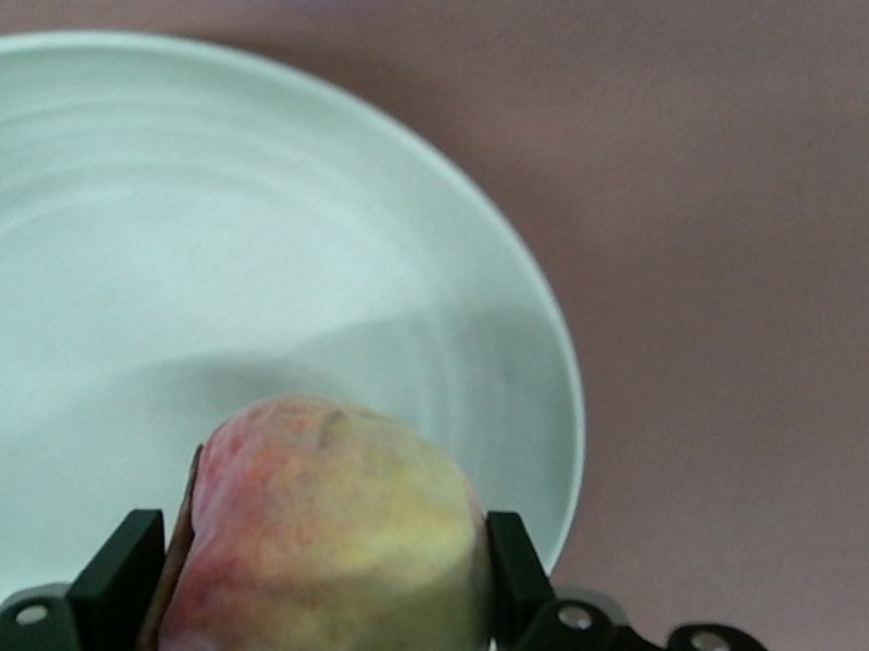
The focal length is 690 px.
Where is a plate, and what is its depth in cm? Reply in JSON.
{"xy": [84, 243], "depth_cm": 17.0}
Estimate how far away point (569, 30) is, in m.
0.164
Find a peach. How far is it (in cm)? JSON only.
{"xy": [331, 591], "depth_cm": 11.3}
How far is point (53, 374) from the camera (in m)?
0.183
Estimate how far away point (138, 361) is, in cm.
18.4
